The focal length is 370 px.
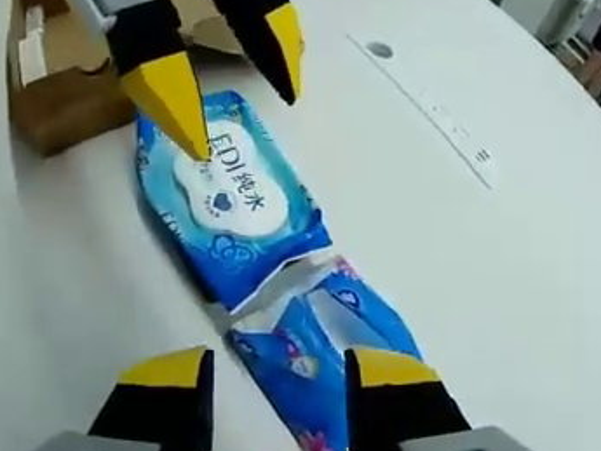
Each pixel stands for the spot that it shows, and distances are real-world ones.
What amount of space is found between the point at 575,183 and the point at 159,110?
0.59 metres

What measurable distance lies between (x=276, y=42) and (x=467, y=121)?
386 mm

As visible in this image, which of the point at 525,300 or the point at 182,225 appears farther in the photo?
the point at 525,300

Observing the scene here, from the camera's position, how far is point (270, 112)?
0.38 meters

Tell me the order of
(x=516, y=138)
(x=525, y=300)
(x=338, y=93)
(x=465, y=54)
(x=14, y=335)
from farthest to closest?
(x=465, y=54)
(x=516, y=138)
(x=338, y=93)
(x=525, y=300)
(x=14, y=335)

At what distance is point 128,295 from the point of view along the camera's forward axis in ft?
0.85

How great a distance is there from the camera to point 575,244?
1.296 ft

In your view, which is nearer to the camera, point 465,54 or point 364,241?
point 364,241

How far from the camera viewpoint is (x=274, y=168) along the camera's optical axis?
298mm

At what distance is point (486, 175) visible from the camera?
0.41m

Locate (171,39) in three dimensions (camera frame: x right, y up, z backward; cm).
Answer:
(-4.8, 7.0, -12.0)

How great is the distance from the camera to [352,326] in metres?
0.23

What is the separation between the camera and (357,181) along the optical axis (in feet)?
1.18

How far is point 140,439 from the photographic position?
0.210ft

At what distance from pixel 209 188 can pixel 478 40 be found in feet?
2.04

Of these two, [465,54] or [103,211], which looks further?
[465,54]

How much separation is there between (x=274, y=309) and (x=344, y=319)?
4.7cm

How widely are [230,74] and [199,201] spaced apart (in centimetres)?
19.9

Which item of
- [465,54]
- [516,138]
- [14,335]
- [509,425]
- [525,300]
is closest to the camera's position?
[14,335]

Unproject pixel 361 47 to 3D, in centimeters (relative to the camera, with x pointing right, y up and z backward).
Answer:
(9.1, 25.3, -47.8)

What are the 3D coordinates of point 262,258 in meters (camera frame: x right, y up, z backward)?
(-0.027, -0.024, -0.261)

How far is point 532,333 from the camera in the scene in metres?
0.32

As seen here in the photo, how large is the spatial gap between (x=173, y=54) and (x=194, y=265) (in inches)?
6.44
